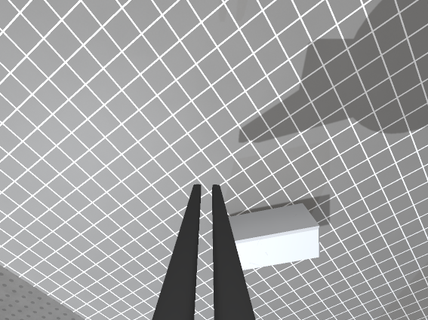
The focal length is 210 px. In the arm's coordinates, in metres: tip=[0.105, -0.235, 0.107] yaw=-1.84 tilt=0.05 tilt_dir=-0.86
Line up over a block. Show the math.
Block: at (275, 237)
Where the gripper would land: (205, 157)
Error right in the image ≈ 0.051 m
Error up in the image ≈ -0.048 m
Image right, in the arm's axes = (cos(yaw), sin(yaw)) = (cos(-1.84), sin(-1.84)) = (-0.266, -0.964)
Image up, in the arm's axes = (-sin(yaw), cos(yaw)) = (0.964, -0.266)
Move = error right · image right + error up · image up = 0.051 · (-0.266, -0.964) + (-0.048) · (0.964, -0.266) = (-0.060, -0.036) m
Target = tip + move = (0.105, -0.235) + (-0.060, -0.036) = (0.045, -0.271) m
Distance to move = √((-0.060)² + (-0.036)²) = 0.070 m
Lined up before the move (within 0.02 m)? 0.070 ≥ 0.02, so no
